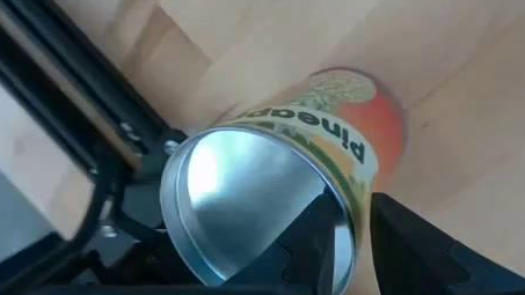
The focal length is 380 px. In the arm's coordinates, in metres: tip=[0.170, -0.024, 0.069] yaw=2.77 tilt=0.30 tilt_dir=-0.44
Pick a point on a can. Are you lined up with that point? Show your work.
Can: pixel (318, 140)
Going straight down, the gripper lands at: (347, 209)
Gap right in the picture ≈ -0.008 m
Gap up in the picture ≈ 0.021 m
Picture right, in the arm's axes = (cos(yaw), sin(yaw)) = (cos(2.77), sin(2.77)) = (-0.932, 0.363)
Picture up, in the arm's axes = (-sin(yaw), cos(yaw)) = (-0.363, -0.932)
Move = gap right * picture right + gap up * picture up = -0.008 * (-0.932, 0.363) + 0.021 * (-0.363, -0.932) = (0.000, -0.022) m
Goal = tip + move = (0.170, -0.024) + (0.000, -0.022) = (0.170, -0.046) m
Length of the move = sqrt(0.000^2 + (-0.022)^2) = 0.022 m
Lined up (within 0.02 m)? 0.022 >= 0.02, so no
